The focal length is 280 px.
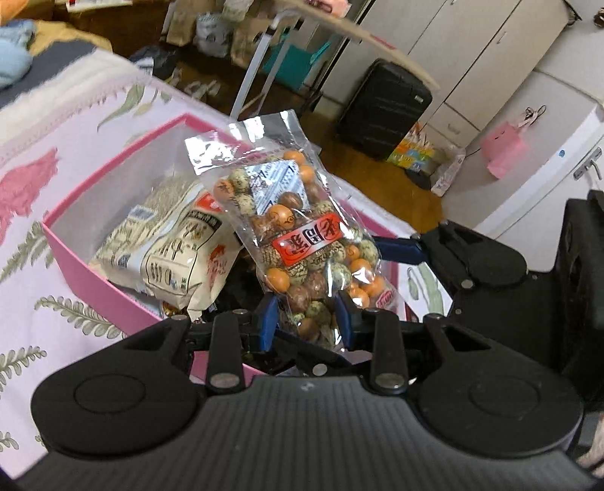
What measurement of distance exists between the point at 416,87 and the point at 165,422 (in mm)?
1541

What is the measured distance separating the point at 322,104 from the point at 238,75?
552 millimetres

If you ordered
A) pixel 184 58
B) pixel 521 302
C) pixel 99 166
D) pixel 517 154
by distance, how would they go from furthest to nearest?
pixel 184 58 → pixel 517 154 → pixel 99 166 → pixel 521 302

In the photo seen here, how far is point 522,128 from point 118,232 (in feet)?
5.69

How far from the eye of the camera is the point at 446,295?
45.7 centimetres

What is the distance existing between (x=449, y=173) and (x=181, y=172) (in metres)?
1.75

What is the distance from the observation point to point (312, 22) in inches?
51.29

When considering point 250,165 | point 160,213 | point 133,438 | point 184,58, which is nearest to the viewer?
point 133,438

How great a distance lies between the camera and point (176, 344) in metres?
0.08

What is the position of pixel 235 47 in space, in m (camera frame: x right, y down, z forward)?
(-0.356, -0.939, 1.169)

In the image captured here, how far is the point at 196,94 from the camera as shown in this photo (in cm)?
114.4

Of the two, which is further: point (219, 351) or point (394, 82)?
point (394, 82)

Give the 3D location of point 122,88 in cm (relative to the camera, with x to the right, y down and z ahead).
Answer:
(-36.3, -28.5, 41.4)

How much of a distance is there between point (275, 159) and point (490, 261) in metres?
0.16

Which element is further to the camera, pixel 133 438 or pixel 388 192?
pixel 388 192

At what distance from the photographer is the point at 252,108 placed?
1137 millimetres

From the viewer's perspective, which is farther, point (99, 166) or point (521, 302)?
point (99, 166)

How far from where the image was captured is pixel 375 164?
159.8 centimetres

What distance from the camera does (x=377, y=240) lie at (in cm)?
20.9

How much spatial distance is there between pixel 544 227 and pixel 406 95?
3.415 ft

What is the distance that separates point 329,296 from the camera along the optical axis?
0.554 ft

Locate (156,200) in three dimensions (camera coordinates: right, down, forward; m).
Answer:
(-0.155, -0.034, 0.262)

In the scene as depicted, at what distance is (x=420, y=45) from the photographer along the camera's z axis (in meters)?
1.23
